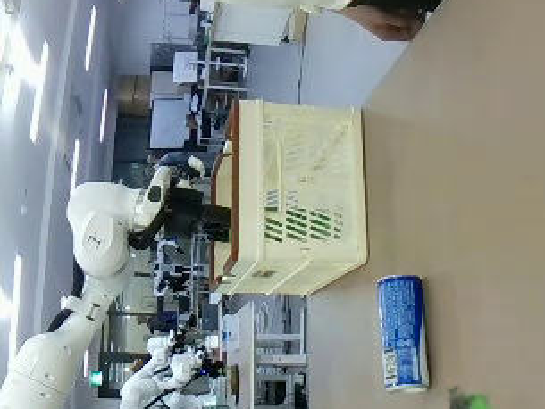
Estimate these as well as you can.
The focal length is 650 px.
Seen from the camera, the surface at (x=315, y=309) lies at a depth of 49.9 in.
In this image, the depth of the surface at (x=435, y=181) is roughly 29.1 in.
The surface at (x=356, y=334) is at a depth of 39.4 in.
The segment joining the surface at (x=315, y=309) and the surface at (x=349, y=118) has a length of 17.1 in.
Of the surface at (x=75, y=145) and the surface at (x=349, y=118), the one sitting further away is the surface at (x=75, y=145).
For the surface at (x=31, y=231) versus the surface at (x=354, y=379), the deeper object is the surface at (x=31, y=231).
